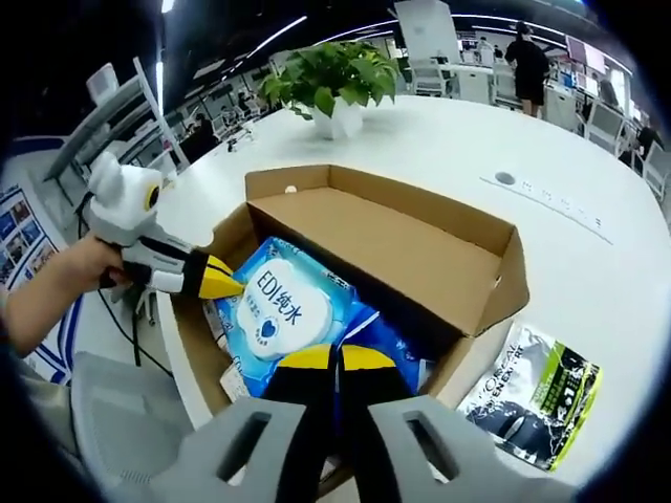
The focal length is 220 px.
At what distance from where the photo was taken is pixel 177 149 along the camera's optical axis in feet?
4.88

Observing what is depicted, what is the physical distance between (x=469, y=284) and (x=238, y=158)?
0.91 metres

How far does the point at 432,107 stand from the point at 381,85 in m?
0.33

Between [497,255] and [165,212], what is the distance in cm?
105.9

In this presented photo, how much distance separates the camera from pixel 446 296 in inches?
5.22

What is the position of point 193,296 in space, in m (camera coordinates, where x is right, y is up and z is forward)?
(-0.138, -0.047, 0.178)

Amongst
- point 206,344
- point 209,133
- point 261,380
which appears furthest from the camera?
point 209,133

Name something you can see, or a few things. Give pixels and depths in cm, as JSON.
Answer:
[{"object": "cardboard shoe box", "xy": [419, 246], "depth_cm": 19.8}]

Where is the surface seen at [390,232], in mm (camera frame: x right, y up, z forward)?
(56, 16, 221)

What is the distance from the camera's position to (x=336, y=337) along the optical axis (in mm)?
134

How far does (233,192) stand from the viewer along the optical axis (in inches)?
21.92

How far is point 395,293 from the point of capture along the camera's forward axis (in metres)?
0.14

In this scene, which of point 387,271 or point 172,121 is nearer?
point 387,271

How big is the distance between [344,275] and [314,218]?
8.6 cm

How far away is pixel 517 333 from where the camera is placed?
15.1cm

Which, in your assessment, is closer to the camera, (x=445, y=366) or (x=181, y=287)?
(x=445, y=366)

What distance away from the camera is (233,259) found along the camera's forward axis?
29.1 centimetres

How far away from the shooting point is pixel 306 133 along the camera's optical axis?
71.9 centimetres
